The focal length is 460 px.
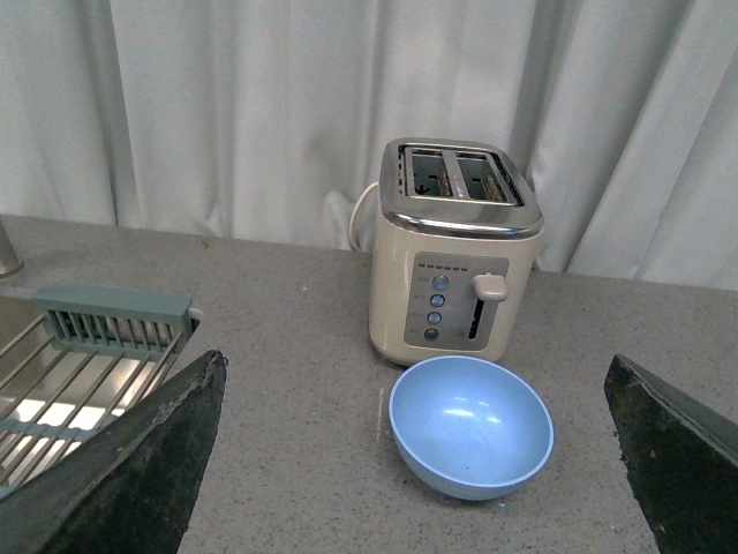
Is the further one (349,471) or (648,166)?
(648,166)

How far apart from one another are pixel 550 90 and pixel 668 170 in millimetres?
183

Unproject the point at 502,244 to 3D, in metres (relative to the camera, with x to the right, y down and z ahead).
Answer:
(0.115, -0.034, 0.397)

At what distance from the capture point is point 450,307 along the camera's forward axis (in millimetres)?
434

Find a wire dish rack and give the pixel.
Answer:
[82,359]

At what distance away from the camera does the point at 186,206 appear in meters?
0.69

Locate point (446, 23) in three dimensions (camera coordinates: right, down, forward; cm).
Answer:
(9.1, -30.1, 53.0)

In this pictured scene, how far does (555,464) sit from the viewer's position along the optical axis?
0.41 meters

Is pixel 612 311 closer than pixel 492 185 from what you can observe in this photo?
No

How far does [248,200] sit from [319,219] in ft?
0.35

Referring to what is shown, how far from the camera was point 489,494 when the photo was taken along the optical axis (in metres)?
0.34

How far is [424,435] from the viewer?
422mm

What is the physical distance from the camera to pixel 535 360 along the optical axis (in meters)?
0.53

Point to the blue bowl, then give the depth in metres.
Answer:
[469, 425], 0.438 metres

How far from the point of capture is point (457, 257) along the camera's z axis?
0.41m

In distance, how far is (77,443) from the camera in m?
0.42

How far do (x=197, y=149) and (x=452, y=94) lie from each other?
352 millimetres

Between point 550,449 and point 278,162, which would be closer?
point 550,449

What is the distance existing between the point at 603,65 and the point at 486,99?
13.4 cm
